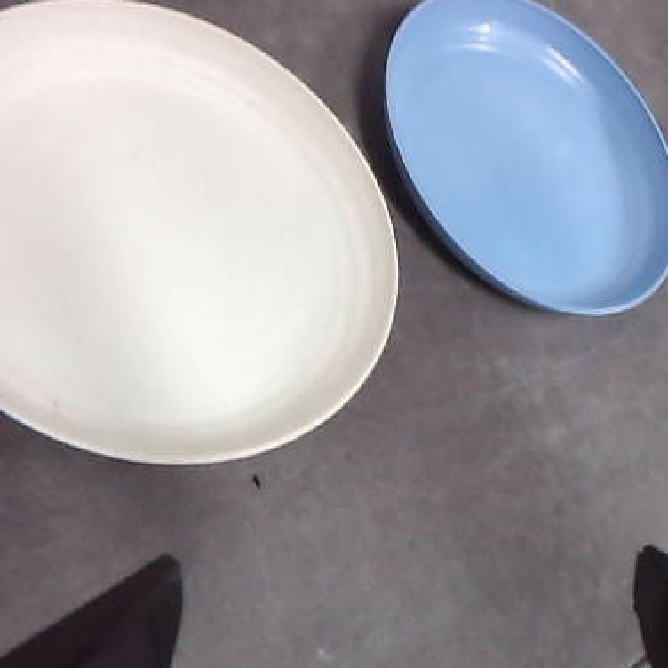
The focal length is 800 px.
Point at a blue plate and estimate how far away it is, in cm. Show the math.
Location: (535, 141)
Opposite edges: (400, 24), (660, 284)
Size in pixels = √((660 - 400)² + (284 - 24)²) = 368 px
Actual size ≈ 20.1 cm
Distance = focal length × actual size / size in pixels = 800 × 20.1 / 368 = 43.7 cm
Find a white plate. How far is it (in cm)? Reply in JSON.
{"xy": [128, 221], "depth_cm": 33.5}
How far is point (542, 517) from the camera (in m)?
0.394
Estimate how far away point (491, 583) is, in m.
0.368
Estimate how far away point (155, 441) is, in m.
0.302
